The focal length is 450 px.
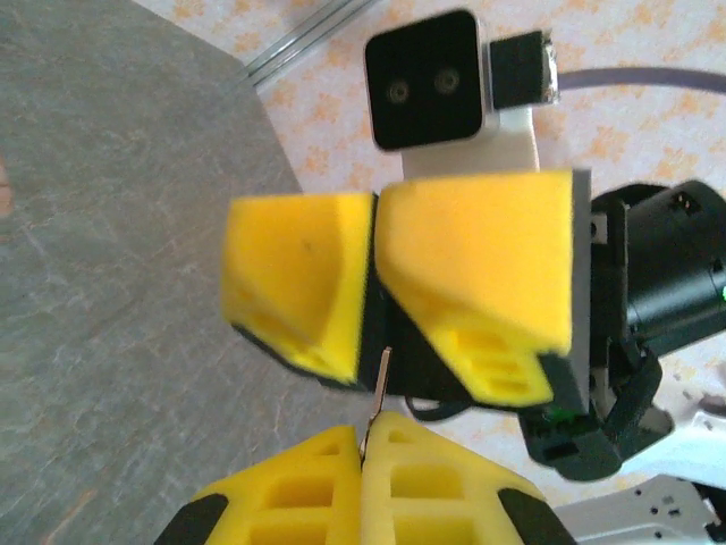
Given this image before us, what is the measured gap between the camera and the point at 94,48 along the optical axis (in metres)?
0.472

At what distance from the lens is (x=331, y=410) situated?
22.67 inches

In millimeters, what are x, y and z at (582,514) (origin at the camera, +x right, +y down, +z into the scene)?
(216, 231, 424)

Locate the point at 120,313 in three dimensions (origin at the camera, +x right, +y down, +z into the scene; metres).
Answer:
(-0.194, 0.033, 0.364)

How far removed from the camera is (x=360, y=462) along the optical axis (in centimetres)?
7.4

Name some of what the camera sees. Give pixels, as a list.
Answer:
- thin pale metal key (382, 387)

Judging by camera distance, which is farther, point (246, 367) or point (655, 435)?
point (246, 367)

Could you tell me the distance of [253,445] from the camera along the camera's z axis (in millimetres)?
431

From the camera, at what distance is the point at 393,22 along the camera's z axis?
2.450ft

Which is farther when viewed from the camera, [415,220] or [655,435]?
[655,435]

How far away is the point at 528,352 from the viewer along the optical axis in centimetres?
7.7

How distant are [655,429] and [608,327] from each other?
0.523 feet

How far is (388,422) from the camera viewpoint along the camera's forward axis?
8.8 cm

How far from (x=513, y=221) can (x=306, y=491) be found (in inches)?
2.18

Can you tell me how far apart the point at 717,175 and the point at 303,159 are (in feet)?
2.127

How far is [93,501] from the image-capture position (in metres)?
0.287

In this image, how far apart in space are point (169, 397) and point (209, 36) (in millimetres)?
592

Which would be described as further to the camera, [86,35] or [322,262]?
[86,35]
